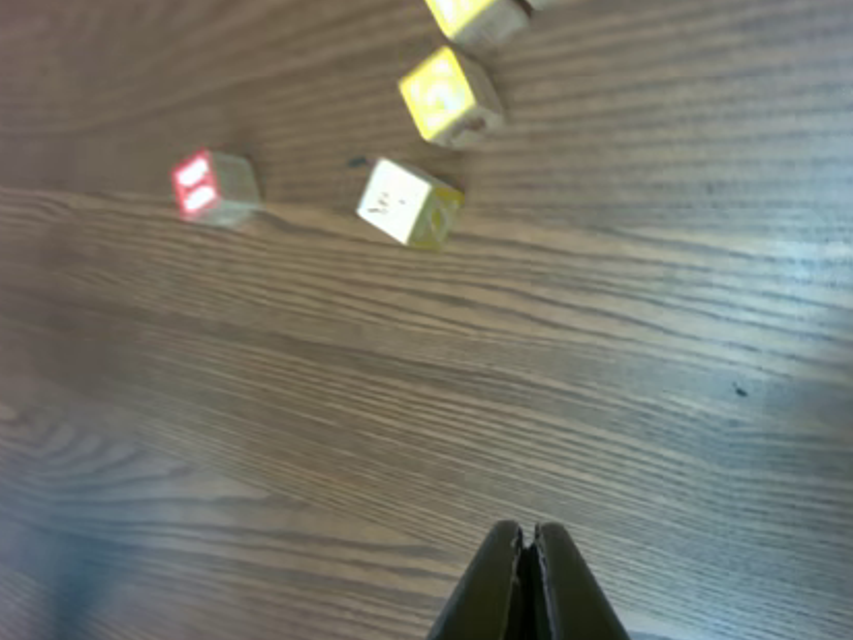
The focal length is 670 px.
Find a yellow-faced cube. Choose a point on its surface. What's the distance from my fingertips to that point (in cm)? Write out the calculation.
Where the fingertips would meet: pixel (523, 559), depth ≈ 9.5 cm
Yellow-faced cube: pixel (445, 89), depth ≈ 28.7 cm
Ahead = object depth - fingertip depth = 28.7 - 9.5 = 19.2 cm
Right of the fingertips ≈ -3.4 cm
Down from the fingertips ≈ -13.1 cm
Total distance = √(ahead² + right² + down²) = √(19.2² + (-3.4)² + (-13.1)²) = 23.5 cm
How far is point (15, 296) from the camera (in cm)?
48.6
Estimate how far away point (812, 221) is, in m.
0.252
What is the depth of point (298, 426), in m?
0.368
